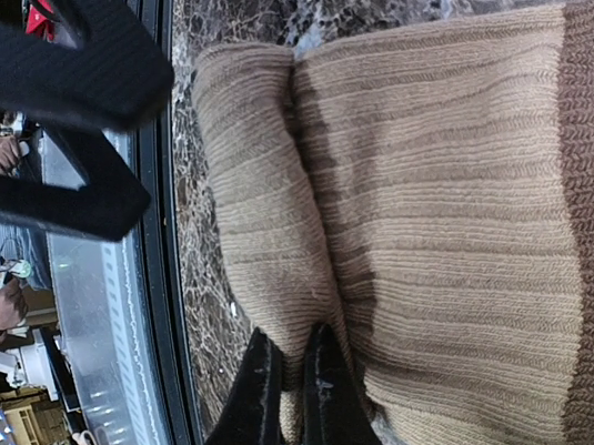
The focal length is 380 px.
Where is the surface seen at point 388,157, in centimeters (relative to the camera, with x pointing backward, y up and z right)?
(-8.1, 1.4, 2.0)

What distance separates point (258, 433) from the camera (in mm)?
58

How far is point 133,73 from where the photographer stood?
5.5 centimetres

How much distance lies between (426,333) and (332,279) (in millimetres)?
24

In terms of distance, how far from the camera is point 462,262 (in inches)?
2.69

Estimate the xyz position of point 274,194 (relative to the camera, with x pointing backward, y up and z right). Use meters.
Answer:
(-0.085, 0.006, -0.005)

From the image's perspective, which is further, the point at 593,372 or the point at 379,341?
the point at 379,341

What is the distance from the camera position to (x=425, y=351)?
7.3 cm

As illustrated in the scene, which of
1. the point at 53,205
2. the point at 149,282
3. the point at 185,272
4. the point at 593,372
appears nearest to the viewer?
the point at 593,372

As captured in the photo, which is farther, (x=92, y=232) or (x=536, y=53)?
(x=92, y=232)

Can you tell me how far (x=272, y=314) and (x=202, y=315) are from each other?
3.25 inches

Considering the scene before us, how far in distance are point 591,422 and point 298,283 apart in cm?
6.7

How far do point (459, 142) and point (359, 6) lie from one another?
0.169 feet

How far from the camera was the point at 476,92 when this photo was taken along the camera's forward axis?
0.213 ft

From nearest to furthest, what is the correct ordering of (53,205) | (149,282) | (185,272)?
(53,205) < (185,272) < (149,282)

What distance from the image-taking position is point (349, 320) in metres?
0.09

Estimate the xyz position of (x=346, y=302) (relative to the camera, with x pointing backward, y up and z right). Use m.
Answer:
(-0.089, -0.019, 0.012)

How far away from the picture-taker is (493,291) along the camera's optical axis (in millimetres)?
64

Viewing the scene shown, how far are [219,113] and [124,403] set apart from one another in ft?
0.89

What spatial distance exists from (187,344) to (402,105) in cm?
14.3

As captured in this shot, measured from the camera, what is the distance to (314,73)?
93 millimetres

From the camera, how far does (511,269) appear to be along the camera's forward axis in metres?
0.06

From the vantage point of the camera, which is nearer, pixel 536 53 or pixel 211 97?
pixel 536 53
